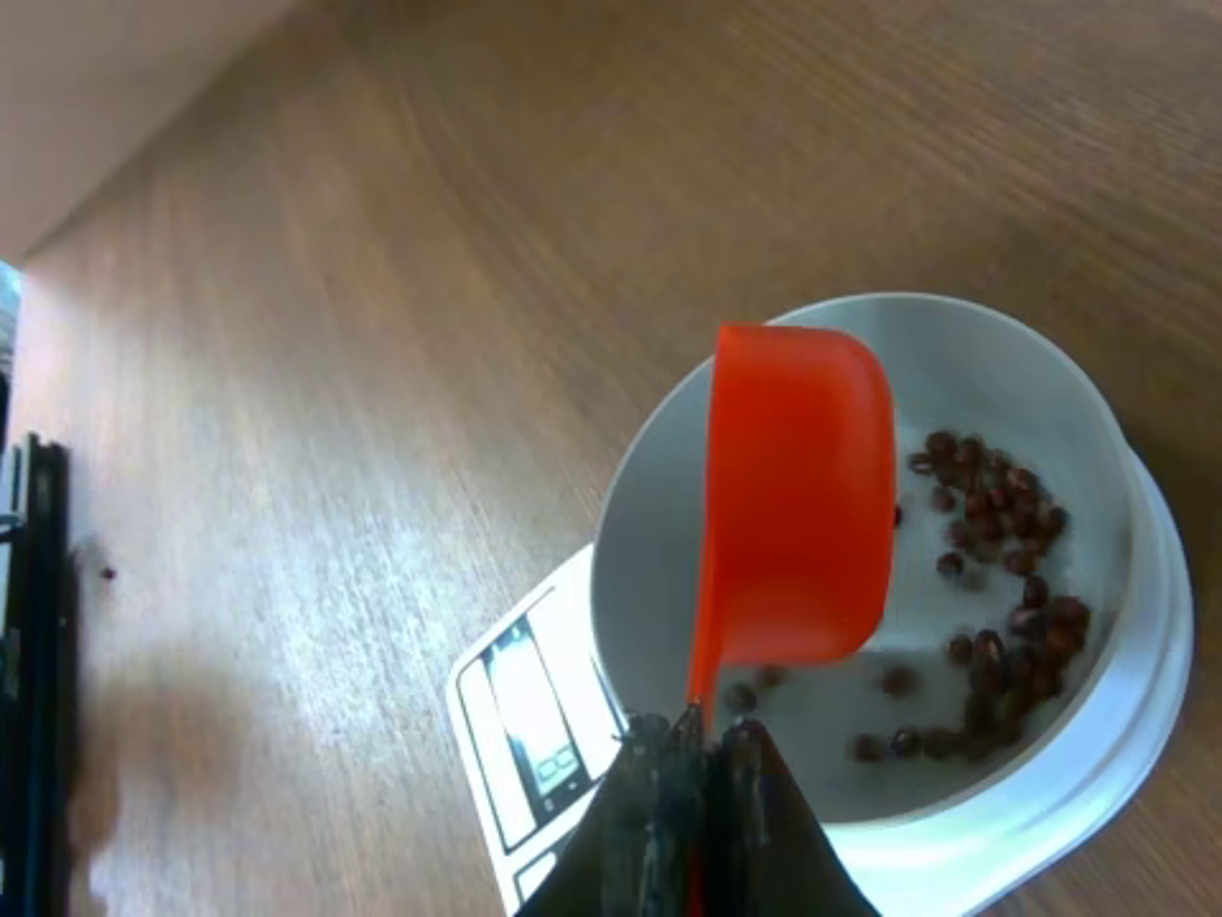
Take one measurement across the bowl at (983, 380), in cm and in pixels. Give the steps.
Actual size ≈ 11.0 cm
Edge pixels: (951, 805), (973, 304)
Size in the image = sqrt((973 - 951)^2 + (805 - 304)^2) = 501 px
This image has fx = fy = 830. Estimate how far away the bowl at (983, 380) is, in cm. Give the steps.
Depth = focal length * actual size / size in the image = 830 * 11.0 / 501 = 18.2 cm
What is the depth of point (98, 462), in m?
0.531
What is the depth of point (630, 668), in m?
0.188
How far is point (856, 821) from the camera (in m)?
0.183
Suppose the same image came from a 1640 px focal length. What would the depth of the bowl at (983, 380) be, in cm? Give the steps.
Depth = focal length * actual size / size in the image = 1640 * 11.0 / 501 = 36.0 cm
